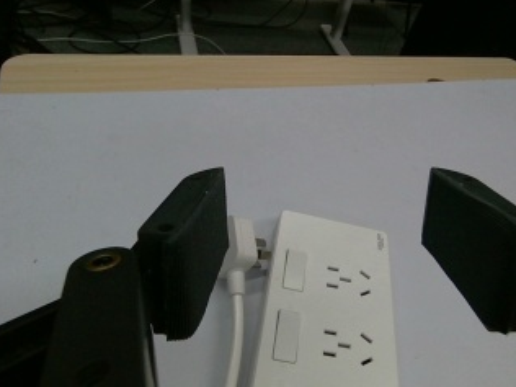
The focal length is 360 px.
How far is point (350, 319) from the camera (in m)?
0.22
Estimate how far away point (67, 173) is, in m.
0.27
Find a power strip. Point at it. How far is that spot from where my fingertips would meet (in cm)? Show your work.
Where the fingertips would meet: pixel (335, 197), depth ≈ 11.2 cm
Power strip: pixel (325, 340), depth ≈ 21.2 cm
Forward = object depth − fingertip depth = 21.2 − 11.2 = 10.0 cm
Right of the fingertips ≈ 0.3 cm
Down from the fingertips ≈ 8.8 cm
Straight-line distance = √(forward² + right² + down²) = √(10.0² + 0.3² + 8.8²) = 13.3 cm
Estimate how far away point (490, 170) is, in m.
0.40
